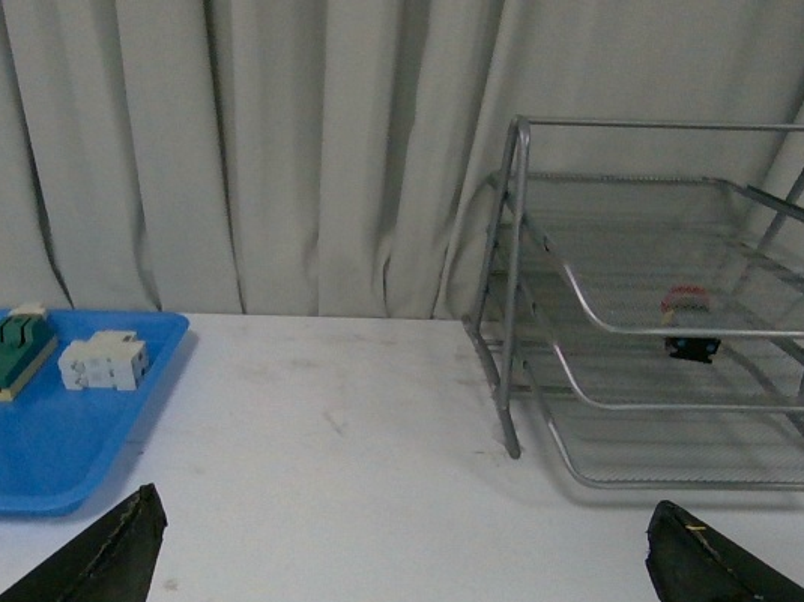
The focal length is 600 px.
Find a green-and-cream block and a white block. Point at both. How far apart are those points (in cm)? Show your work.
Green-and-cream block: pixel (8, 355), depth: about 61.6 cm
White block: pixel (105, 362), depth: about 60.1 cm
Offset in the image plane: about 10.8 cm
Depth offset = 61.6 - 60.1 = 1.5 cm
Straight-line distance = sqrt(offset in the image plane^2 + depth offset^2) = sqrt(10.8^2 + 1.5^2) = 10.9 cm
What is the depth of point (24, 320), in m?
0.647
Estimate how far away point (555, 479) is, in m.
0.509
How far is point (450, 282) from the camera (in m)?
0.737
